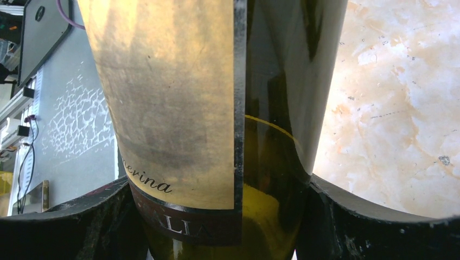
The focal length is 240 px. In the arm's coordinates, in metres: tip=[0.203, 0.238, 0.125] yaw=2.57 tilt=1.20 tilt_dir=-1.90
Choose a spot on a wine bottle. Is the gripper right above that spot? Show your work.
Wine bottle: pixel (215, 67)
Where the gripper would land: (281, 176)
Gap right in the picture ~ 0.051 m, after correcting for the viewing angle (in raw pixels, the point is left of the landing spot)
Gap up in the picture ~ 0.009 m
Picture right, in the arm's axes = (cos(yaw), sin(yaw)) = (cos(2.57), sin(2.57)) = (-0.841, 0.541)
Picture up, in the arm's axes = (-sin(yaw), cos(yaw)) = (-0.541, -0.841)
Move = gap right * picture right + gap up * picture up = 0.051 * (-0.841, 0.541) + 0.009 * (-0.541, -0.841) = (-0.048, 0.020) m
New position = tip + move = (0.203, 0.238) + (-0.048, 0.020) = (0.155, 0.258) m
Distance to move = sqrt((-0.048)**2 + 0.020**2) = 0.052 m
Lined up (within 0.02 m)? 0.052 >= 0.02, so no
